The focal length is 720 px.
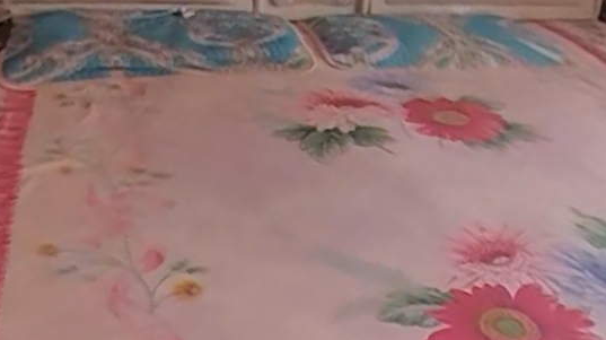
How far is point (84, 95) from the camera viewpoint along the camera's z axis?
1.489 m

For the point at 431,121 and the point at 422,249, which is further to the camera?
the point at 431,121

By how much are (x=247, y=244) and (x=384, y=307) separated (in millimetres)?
235

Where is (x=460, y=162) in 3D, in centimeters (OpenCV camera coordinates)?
(30.4, -1.5, 138.4)

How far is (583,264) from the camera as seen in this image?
105.3 centimetres

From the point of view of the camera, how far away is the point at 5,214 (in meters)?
1.073

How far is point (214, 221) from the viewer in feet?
3.660

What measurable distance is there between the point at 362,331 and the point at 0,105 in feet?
3.018

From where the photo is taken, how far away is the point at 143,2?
1.786m

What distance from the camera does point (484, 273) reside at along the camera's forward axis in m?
1.025

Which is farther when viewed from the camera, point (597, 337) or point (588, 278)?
point (588, 278)

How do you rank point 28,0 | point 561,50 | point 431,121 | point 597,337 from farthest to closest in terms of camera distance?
point 561,50
point 28,0
point 431,121
point 597,337

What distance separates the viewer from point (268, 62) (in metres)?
1.653

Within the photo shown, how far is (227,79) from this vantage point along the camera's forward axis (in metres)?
1.578

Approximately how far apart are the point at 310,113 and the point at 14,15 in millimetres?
776

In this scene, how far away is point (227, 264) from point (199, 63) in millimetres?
720

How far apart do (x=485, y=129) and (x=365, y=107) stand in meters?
0.275

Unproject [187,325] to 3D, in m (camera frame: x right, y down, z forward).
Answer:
(-0.140, 0.189, 0.876)

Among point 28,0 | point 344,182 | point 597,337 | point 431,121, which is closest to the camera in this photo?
point 597,337

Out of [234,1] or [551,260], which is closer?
[551,260]

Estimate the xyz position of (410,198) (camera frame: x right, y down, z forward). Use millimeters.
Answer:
(185, 49, 1238)

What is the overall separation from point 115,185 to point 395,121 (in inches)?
24.14

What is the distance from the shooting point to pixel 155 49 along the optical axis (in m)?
1.622
